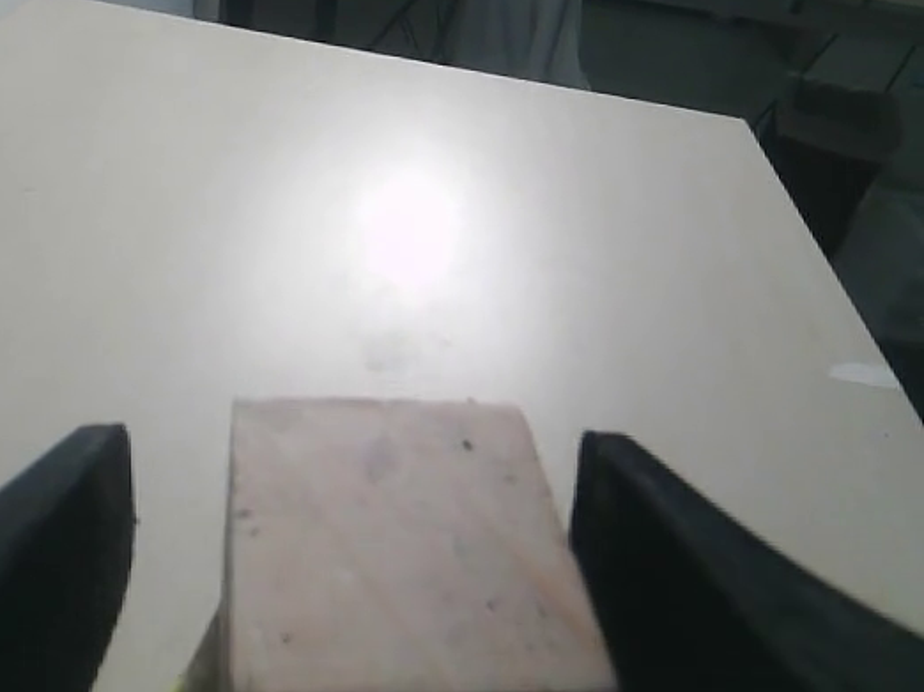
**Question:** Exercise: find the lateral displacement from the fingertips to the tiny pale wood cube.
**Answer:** 0.3cm right

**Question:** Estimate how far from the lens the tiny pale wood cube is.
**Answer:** Roughly 9.0cm

